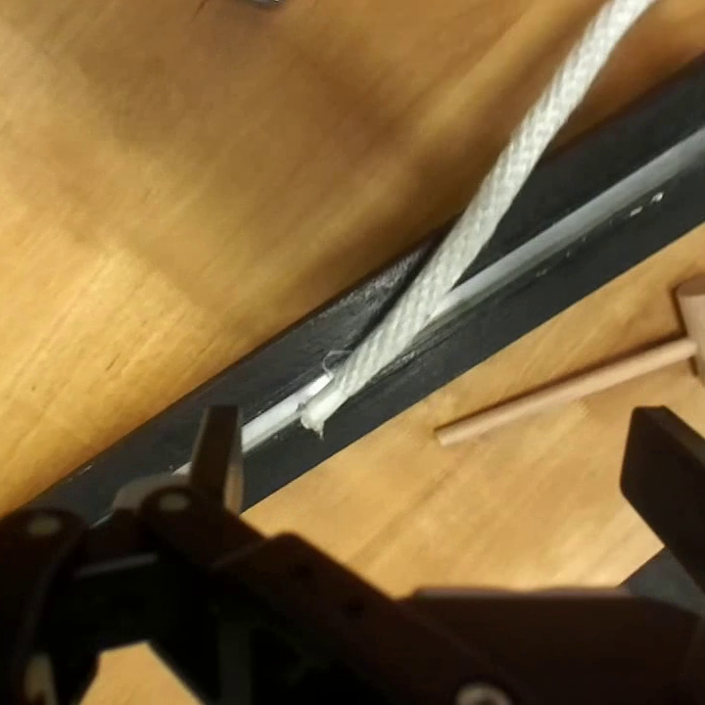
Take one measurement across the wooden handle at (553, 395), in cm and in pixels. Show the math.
Real size ≈ 15.1 cm
Opposite edges: (437, 438), (695, 344)
Apparent size = √((695 − 437)² + (438 − 344)²) = 275 px
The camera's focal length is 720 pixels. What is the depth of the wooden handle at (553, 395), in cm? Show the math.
Distance from the camera = focal length × real size / apparent size = 720 × 15.1 / 275 = 39.5 cm
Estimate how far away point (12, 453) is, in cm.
42.6
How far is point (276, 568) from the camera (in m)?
0.091
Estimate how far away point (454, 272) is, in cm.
33.1
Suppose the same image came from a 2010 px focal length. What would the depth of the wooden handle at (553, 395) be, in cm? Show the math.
Distance from the camera = focal length × real size / apparent size = 2010 × 15.1 / 275 = 110.4 cm
